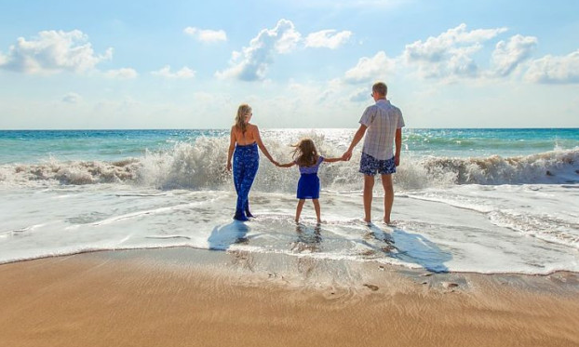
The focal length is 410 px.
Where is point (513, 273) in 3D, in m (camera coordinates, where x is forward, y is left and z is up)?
(3.85, -2.15, -0.96)

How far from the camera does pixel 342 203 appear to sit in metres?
8.27

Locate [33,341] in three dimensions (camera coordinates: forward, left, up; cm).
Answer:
(266, 159, -105)

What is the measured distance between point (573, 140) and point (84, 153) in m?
42.6

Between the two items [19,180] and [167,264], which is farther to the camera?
[19,180]

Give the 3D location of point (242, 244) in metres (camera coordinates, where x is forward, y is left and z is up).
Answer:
(5.01, 0.56, -0.85)

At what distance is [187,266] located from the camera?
164 inches

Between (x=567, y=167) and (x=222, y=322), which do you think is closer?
(x=222, y=322)

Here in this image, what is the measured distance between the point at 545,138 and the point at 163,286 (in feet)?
157

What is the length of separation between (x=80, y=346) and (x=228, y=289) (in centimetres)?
119

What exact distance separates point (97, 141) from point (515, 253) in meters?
36.4

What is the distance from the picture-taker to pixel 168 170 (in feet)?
41.3

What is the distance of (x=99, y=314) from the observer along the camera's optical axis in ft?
9.96

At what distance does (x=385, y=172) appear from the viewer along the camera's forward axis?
6.10 m

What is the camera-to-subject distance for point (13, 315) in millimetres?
3054

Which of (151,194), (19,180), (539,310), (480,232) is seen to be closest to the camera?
(539,310)

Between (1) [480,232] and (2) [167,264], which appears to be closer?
(2) [167,264]

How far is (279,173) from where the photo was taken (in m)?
11.6

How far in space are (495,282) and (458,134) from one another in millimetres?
60277

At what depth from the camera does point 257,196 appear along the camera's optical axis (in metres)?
9.35

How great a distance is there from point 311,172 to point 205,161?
6.97m

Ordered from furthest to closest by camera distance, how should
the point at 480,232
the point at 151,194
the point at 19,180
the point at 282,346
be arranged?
the point at 19,180, the point at 151,194, the point at 480,232, the point at 282,346

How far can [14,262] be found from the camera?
4.30m
